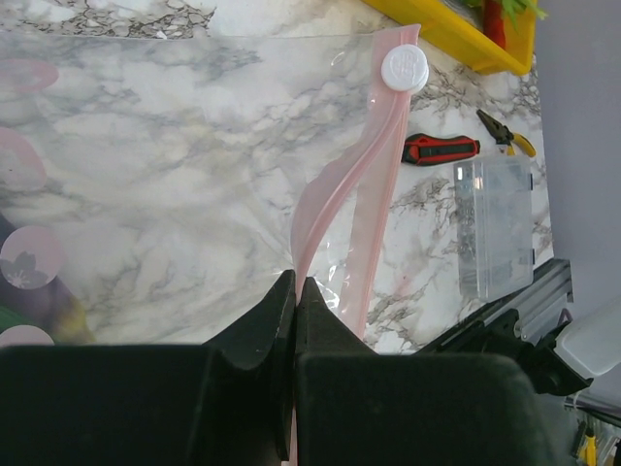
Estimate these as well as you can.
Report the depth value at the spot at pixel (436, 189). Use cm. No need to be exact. approximately 52 centimetres
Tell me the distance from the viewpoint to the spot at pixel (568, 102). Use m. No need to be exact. approximately 0.67 metres
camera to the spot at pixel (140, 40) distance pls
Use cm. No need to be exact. approximately 30 centimetres
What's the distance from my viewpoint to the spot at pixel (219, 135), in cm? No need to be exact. approximately 34 centimetres
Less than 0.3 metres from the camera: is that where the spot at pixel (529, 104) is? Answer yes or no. no
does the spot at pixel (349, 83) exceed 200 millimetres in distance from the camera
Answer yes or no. yes
